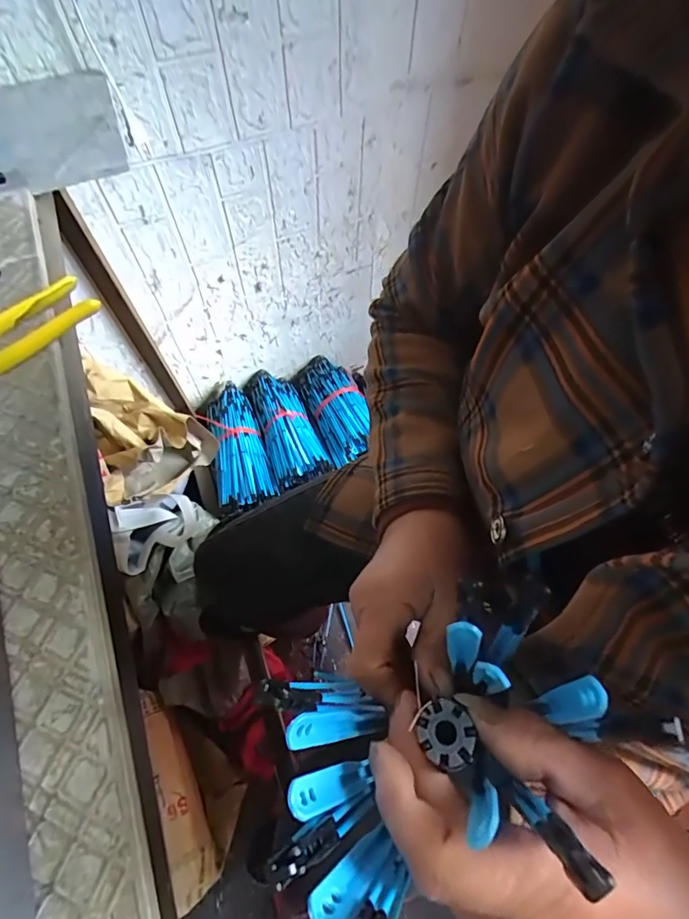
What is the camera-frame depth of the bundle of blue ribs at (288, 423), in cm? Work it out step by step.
Edge pixels: (259, 370), (308, 481)
True size parallel to the image plane ≈ 27.2 cm
Size in the image = √((308 - 259)² + (481 - 370)²) = 121 px
Focal length ≈ 460 px
Distance from the camera = focal length · true size / size in the image = 460 · 27.2 / 121 = 103.4 cm
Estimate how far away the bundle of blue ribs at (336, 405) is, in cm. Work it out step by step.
Edge pixels: (313, 358), (361, 455)
True size parallel to the image plane ≈ 24.4 cm
Size in the image = √((361 - 313)² + (455 - 358)²) = 108 px
Distance from the camera = focal length · true size / size in the image = 460 · 24.4 / 108 = 103.9 cm
